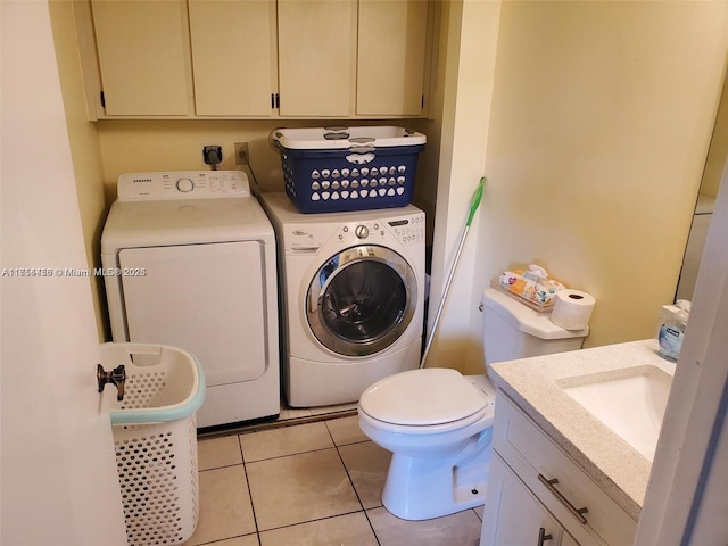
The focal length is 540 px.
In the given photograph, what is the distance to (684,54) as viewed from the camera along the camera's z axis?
4.51 ft

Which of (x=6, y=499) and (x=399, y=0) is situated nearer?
(x=6, y=499)

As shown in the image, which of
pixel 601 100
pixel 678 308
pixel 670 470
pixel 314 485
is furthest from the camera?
pixel 314 485

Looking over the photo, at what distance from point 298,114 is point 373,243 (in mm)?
714

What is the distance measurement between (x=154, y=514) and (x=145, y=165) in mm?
1598

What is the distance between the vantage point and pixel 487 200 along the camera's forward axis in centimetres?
228

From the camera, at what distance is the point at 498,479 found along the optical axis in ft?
4.36

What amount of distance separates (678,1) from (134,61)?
1924 mm

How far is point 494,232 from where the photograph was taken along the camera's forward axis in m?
2.26

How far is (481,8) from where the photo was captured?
2.05 metres

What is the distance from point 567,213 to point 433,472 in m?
1.00

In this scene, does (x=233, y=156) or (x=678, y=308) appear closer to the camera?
(x=678, y=308)

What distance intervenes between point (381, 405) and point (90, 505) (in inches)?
38.7

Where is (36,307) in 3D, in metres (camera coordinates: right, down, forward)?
(-0.44, 0.05, 0.73)

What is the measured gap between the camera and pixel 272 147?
2.60 metres

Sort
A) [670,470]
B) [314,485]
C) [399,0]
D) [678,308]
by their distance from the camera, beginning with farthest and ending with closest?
1. [399,0]
2. [314,485]
3. [678,308]
4. [670,470]

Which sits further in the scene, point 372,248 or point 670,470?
point 372,248

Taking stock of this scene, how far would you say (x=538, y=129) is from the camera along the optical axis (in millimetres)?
1938

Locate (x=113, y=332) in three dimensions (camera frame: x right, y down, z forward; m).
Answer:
(-0.96, 0.23, 2.07)

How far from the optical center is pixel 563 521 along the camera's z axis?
1100 mm

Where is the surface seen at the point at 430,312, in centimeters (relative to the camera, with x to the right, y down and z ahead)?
(31, 19, 255)

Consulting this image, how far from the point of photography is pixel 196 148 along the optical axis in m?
2.63

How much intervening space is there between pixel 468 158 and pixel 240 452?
1532 millimetres
